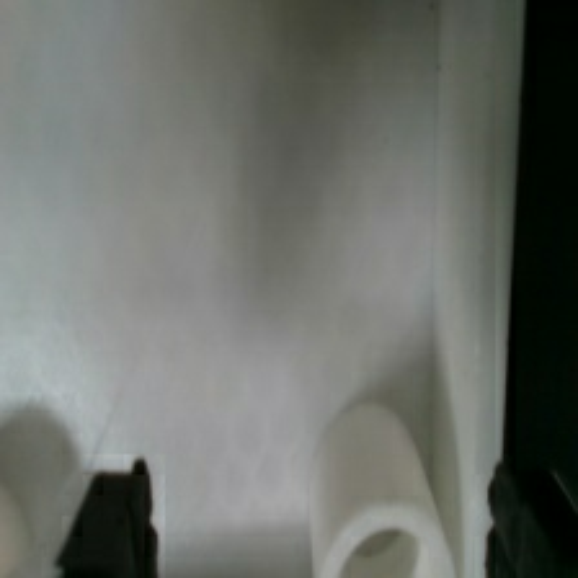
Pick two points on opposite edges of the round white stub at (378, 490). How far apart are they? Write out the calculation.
Real size ~ 3.2 cm
Edge pixels: (310, 490), (429, 490)
Apparent size = 429 - 310 = 119 px
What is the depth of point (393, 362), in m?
0.11
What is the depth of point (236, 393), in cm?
11.4
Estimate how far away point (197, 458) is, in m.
0.12
